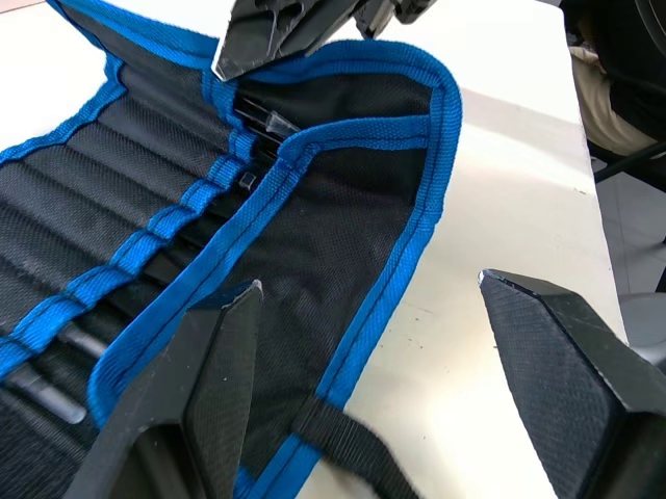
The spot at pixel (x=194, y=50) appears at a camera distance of 6.5 inches.
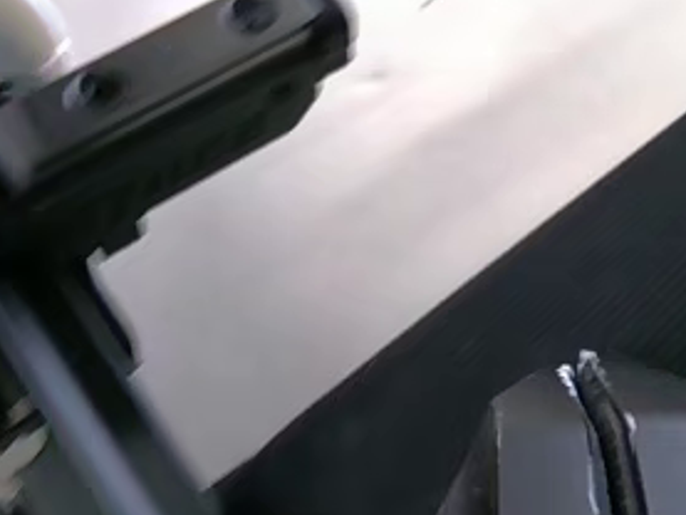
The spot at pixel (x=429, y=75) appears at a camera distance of 6.4 inches.
